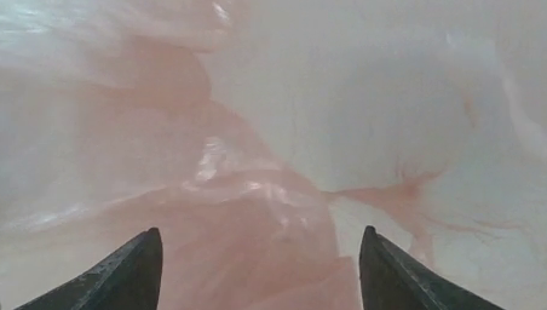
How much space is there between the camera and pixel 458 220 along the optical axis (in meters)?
0.364

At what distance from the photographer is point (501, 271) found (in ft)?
1.172

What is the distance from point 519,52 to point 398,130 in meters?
0.092

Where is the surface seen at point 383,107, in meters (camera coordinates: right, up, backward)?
(0.078, 0.034, -0.378)

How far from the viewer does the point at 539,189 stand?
34.7 centimetres

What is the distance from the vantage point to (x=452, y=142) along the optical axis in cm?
36.5

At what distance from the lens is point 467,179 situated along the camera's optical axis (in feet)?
1.188

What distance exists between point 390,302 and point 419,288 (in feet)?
0.059

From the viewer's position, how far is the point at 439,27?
363 mm

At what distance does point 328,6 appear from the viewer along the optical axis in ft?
1.263

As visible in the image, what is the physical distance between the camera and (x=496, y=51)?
0.351 m

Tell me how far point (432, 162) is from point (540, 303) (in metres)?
0.119

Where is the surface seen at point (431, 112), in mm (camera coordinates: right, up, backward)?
(110, 29, -368)

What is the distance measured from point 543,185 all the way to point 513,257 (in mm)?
52

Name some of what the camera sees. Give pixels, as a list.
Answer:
- wrinkled film (426, 75)
